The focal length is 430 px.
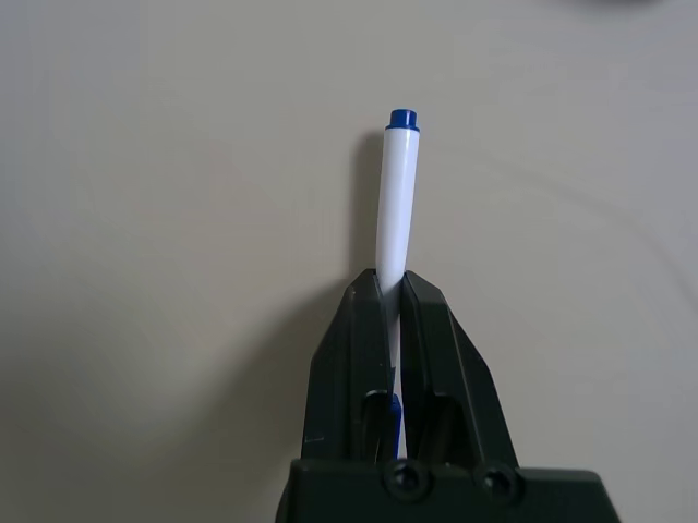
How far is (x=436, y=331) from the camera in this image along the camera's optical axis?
0.097 metres

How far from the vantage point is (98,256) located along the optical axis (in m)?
0.133

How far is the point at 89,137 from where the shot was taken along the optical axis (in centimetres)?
13.0

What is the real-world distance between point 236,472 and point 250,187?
93mm

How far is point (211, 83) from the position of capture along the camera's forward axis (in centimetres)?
13.0

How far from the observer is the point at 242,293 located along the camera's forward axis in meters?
0.136

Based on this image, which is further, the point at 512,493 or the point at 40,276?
the point at 40,276

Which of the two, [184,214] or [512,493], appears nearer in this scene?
[512,493]

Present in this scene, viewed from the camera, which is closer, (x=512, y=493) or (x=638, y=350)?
(x=512, y=493)

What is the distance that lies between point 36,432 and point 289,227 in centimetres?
10.5

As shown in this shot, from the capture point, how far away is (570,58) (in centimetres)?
13.6

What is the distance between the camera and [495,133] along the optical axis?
0.136 meters

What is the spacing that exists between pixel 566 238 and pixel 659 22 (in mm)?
75

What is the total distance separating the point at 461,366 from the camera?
0.291 ft

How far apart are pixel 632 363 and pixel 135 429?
0.164 m

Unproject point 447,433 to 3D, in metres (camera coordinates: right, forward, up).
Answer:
(0.019, 0.084, -0.033)

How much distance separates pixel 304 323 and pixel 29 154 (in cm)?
9.9

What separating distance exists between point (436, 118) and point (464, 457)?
0.099 meters

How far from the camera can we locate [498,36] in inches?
5.32

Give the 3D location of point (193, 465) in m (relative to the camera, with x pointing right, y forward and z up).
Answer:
(-0.051, 0.140, -0.066)

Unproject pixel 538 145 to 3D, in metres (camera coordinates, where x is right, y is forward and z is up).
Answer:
(0.060, 0.136, 0.038)
